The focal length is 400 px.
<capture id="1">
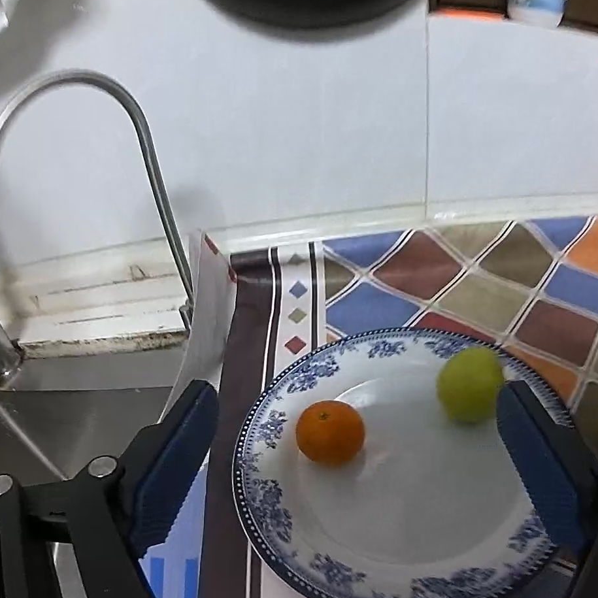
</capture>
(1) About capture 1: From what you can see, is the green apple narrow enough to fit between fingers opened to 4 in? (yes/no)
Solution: Yes.
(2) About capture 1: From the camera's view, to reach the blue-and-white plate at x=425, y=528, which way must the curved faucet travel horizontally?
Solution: Right.
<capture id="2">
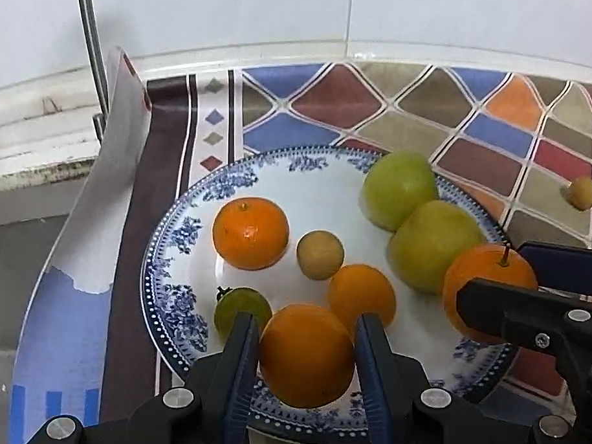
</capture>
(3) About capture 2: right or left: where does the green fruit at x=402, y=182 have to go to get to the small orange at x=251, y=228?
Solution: Left.
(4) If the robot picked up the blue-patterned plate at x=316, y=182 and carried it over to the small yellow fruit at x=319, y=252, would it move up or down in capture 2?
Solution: Down.
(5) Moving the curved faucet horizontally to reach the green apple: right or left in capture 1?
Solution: Right.
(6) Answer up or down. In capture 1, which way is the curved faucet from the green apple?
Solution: Up.
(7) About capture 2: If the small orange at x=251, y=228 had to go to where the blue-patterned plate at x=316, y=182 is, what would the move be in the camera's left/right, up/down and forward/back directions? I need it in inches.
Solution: Right by 1.4 in, up by 1.3 in, forward by 2.9 in.
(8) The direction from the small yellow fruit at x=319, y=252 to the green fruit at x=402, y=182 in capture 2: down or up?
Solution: Up.
